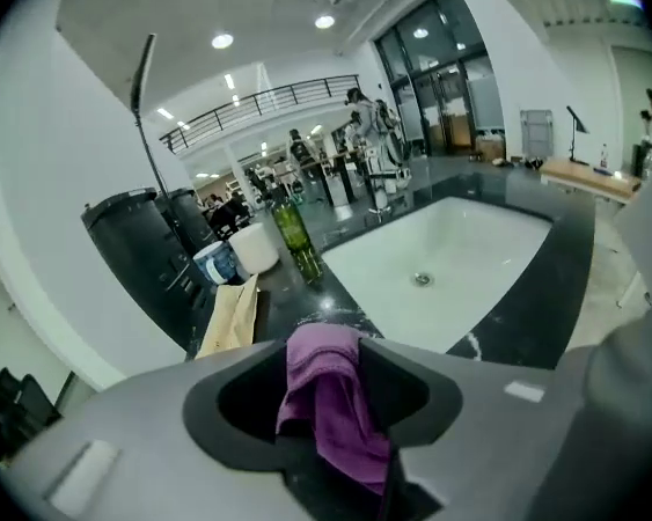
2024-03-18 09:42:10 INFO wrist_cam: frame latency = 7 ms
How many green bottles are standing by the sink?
One

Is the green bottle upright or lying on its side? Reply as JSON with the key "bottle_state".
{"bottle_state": "upright"}

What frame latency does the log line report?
7 ms

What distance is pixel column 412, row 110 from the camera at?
Approx. 3.814 meters

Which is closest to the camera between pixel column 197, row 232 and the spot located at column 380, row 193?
The spot located at column 380, row 193

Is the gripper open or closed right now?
Closed, holding a purple cloth

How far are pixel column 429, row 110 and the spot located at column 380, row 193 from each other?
Approx. 5.617 meters

